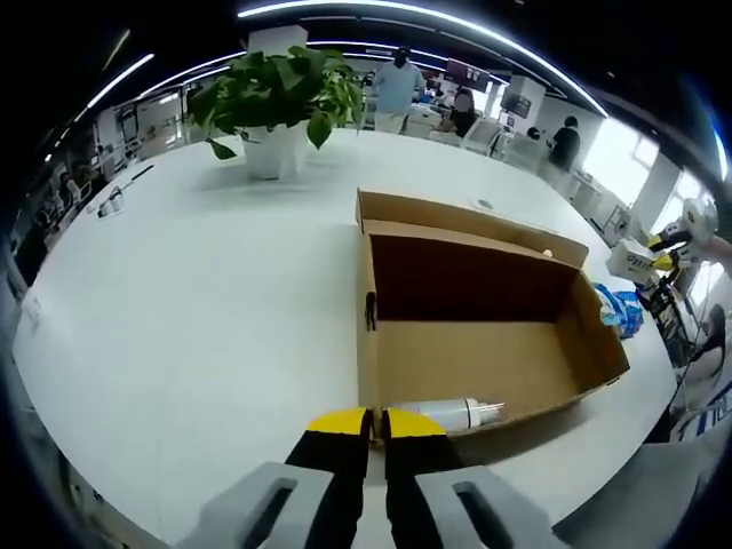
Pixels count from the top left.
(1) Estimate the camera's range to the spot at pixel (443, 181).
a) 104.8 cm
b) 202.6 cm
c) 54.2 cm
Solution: c
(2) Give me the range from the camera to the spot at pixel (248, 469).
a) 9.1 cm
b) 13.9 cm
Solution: b
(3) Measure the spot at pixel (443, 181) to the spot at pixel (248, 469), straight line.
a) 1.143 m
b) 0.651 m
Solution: b
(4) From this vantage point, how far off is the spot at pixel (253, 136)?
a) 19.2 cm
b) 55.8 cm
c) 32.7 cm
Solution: c
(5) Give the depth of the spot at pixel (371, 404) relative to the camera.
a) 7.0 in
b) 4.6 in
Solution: b
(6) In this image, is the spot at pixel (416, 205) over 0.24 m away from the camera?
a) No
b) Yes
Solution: b
